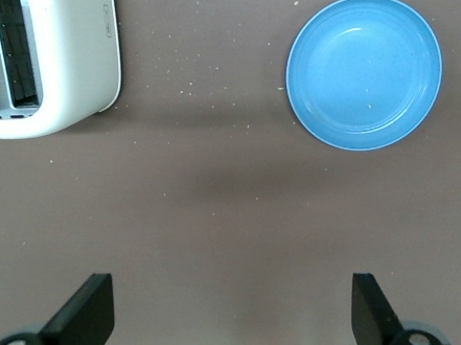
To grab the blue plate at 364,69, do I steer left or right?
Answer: My answer: right.
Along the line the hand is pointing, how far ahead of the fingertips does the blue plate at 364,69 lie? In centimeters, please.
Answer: That'd be 37.7 centimeters.
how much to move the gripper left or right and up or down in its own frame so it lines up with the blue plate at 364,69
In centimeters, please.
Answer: Go 14.6 centimeters right and 10.8 centimeters up.
